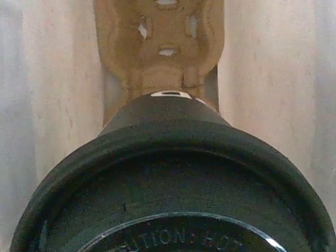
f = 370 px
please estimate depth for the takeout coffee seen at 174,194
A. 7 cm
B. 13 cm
A.
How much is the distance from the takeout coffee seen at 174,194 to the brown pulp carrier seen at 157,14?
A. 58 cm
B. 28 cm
B.
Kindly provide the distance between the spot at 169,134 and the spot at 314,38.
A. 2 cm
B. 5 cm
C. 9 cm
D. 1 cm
C.
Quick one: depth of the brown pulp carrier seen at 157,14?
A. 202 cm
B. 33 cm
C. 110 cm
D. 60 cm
B.
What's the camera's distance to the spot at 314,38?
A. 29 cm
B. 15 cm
B.
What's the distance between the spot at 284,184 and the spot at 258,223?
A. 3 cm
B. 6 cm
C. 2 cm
C.
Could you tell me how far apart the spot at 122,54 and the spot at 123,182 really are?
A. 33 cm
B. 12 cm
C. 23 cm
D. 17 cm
C.
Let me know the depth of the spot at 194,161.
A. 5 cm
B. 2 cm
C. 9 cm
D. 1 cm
C.
